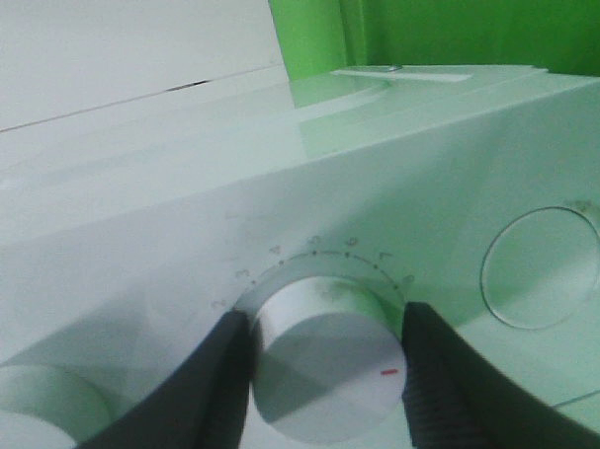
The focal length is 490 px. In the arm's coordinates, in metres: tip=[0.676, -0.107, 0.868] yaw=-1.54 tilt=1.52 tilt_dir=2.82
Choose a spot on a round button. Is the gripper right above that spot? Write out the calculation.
Round button: at (542, 266)
Where the gripper would land: (317, 346)
Gap right in the picture ≈ -0.009 m (as if seen from straight overhead; perspective puts the point's pixel right of the landing spot)
Gap up in the picture ≈ -0.008 m (as if seen from straight overhead; perspective puts the point's pixel above the landing spot)
Picture right, in the arm's axes = (cos(yaw), sin(yaw)) = (cos(-1.54), sin(-1.54)) = (0.031, -1.000)
Picture up, in the arm's axes = (-sin(yaw), cos(yaw)) = (1.000, 0.031)
Move = gap right × picture right + gap up × picture up = -0.009 × (0.031, -1.000) + (-0.008) × (1.000, 0.031) = (-0.008, 0.009) m
Target = tip + move = (0.676, -0.107) + (-0.008, 0.009) = (0.668, -0.098) m
Length of the move = √((-0.008)² + 0.009²) = 0.012 m
Lined up (within 0.02 m)? 0.012 < 0.02, so yes
